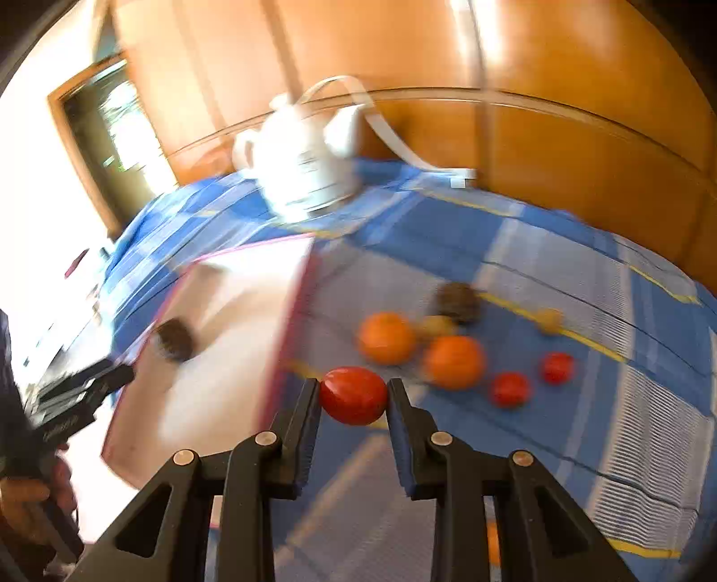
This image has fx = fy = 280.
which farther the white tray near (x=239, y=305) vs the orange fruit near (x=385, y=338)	white tray
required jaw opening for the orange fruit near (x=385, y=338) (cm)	4.4
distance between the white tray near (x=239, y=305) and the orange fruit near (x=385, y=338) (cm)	18.3
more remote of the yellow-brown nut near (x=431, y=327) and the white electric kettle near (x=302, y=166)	white electric kettle
